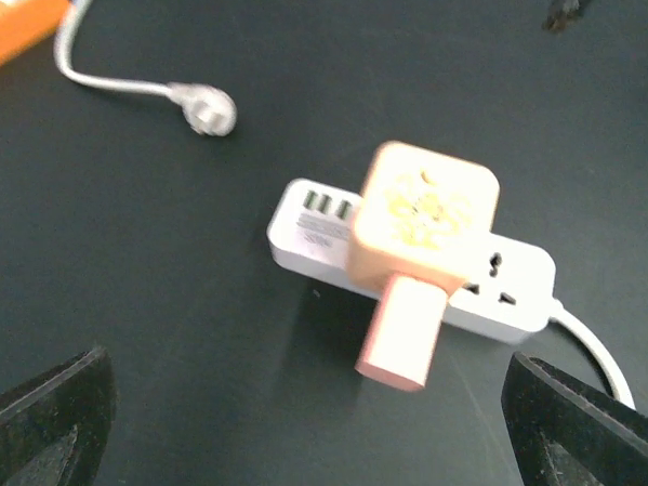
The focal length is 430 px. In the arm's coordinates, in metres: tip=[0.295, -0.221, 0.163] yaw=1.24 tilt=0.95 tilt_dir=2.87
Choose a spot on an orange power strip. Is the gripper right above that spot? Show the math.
Orange power strip: at (15, 9)
Going straight down, the gripper lands at: (333, 429)
Gap right in the picture ~ -0.263 m
Gap up in the picture ~ 0.320 m
Picture right, in the arm's axes = (cos(yaw), sin(yaw)) = (cos(1.24), sin(1.24)) = (0.325, 0.946)
Picture up, in the arm's axes = (-sin(yaw), cos(yaw)) = (-0.946, 0.325)
Move = gap right * picture right + gap up * picture up = -0.263 * (0.325, 0.946) + 0.320 * (-0.946, 0.325) = (-0.388, -0.145) m
New position = tip + move = (0.295, -0.221) + (-0.388, -0.145) = (-0.093, -0.366) m
Length of the move = sqrt((-0.388)**2 + (-0.145)**2) = 0.414 m
Lined up (within 0.02 m)? 0.414 >= 0.02, so no
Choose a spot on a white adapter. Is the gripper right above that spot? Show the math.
White adapter: at (505, 305)
Going straight down, the gripper lands at: (333, 429)
Gap right in the picture ~ 0.094 m
Gap up in the picture ~ 0.059 m
Picture right, in the arm's axes = (cos(yaw), sin(yaw)) = (cos(1.24), sin(1.24)) = (0.325, 0.946)
Picture up, in the arm's axes = (-sin(yaw), cos(yaw)) = (-0.946, 0.325)
Move = gap right * picture right + gap up * picture up = 0.094 * (0.325, 0.946) + 0.059 * (-0.946, 0.325) = (-0.025, 0.108) m
New position = tip + move = (0.295, -0.221) + (-0.025, 0.108) = (0.270, -0.113) m
Length of the move = sqrt((-0.025)**2 + 0.108**2) = 0.111 m
Lined up (within 0.02 m)? 0.111 >= 0.02, so no
